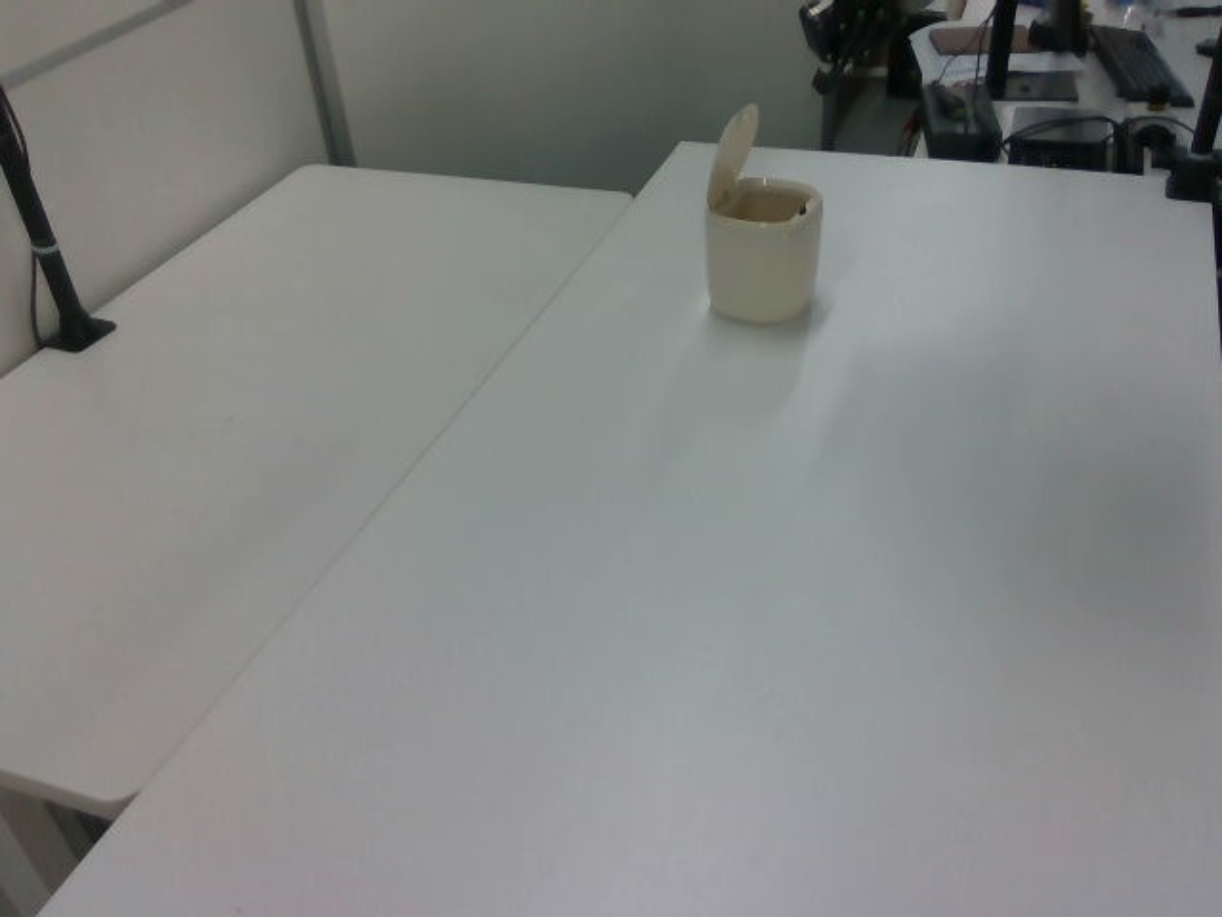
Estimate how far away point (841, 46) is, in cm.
116.6
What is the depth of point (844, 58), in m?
1.190
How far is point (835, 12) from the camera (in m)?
1.129
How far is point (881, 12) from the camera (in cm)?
114.5
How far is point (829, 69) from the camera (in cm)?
119.7
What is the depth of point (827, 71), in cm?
119.8
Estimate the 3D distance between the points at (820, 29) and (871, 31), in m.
0.065
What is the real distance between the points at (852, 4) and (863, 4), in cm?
1.5
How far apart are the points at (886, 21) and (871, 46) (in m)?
0.027
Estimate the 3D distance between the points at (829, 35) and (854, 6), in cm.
4.8
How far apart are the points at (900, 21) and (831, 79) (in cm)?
8.6
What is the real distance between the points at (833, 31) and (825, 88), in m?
0.060
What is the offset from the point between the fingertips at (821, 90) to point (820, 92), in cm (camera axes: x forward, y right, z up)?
-0.7, -0.3, -0.4
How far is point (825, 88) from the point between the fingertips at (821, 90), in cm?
1.6
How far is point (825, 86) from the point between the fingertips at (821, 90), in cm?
1.7
